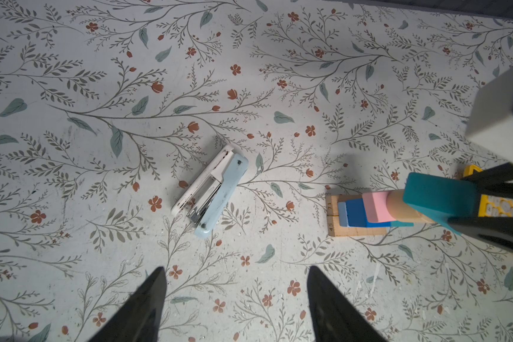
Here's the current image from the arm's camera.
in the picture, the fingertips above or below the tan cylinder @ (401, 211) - below
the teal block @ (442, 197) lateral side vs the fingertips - right
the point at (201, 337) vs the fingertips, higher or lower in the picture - lower
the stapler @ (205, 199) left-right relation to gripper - left
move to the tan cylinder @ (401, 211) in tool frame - right by 16.1 cm, then down by 3.7 cm, then forward by 9.0 cm
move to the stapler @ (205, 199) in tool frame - left by 3.3 cm, then down by 4.9 cm, then forward by 12.8 cm
